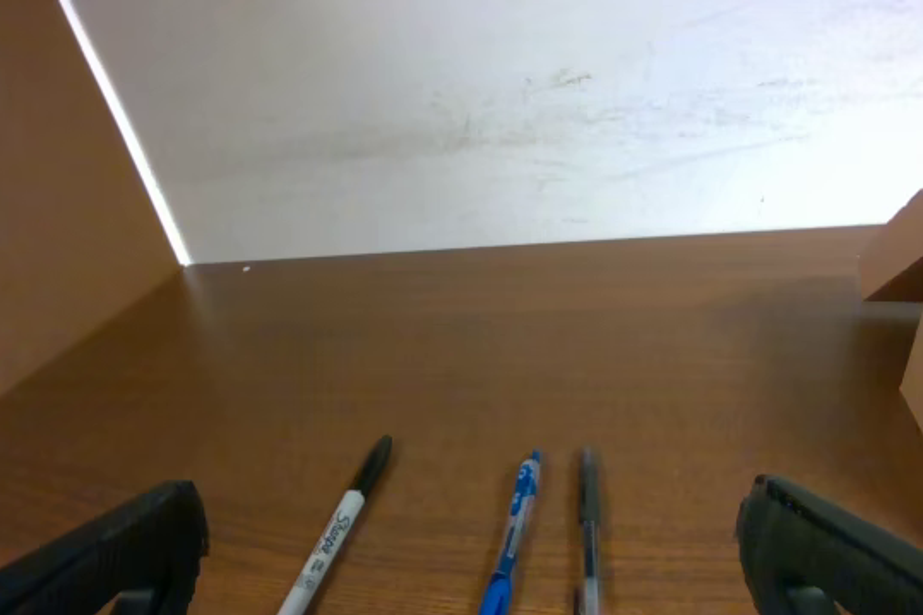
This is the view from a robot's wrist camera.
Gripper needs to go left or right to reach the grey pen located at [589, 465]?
Right.
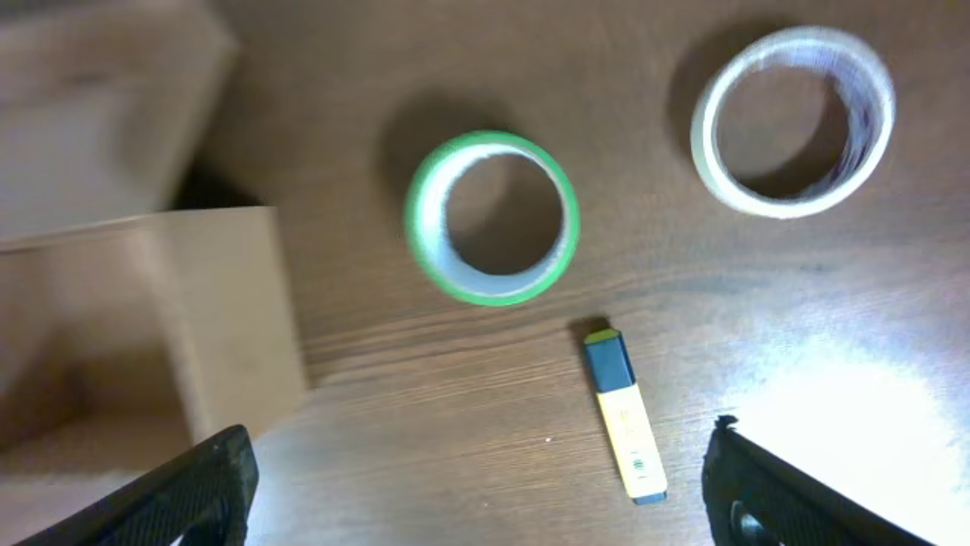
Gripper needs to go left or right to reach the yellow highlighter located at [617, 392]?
Right.
